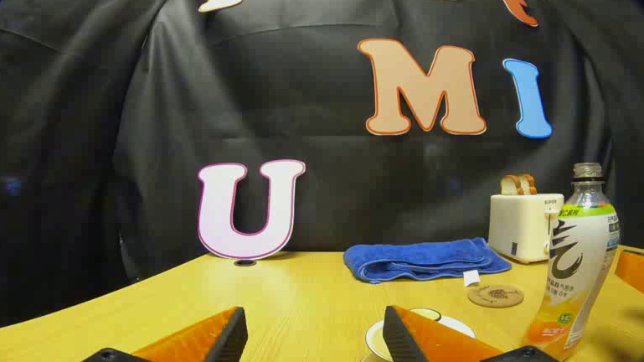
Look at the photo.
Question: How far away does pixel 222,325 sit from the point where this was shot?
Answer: roughly 11.0 cm

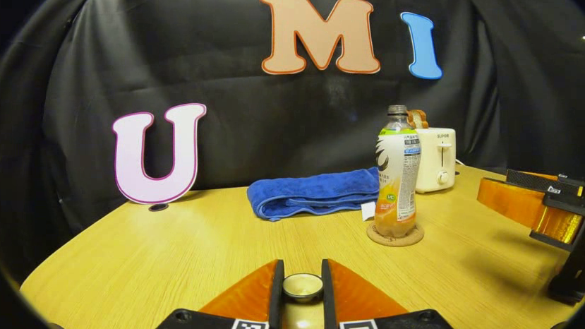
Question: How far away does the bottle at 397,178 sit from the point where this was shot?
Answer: roughly 24.9 cm

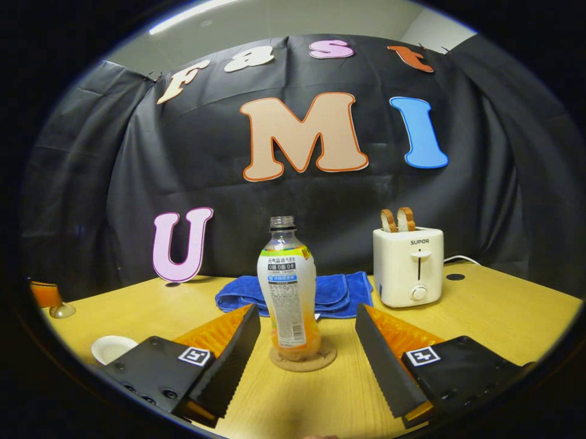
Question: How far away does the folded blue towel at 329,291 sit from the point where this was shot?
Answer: roughly 40.7 cm

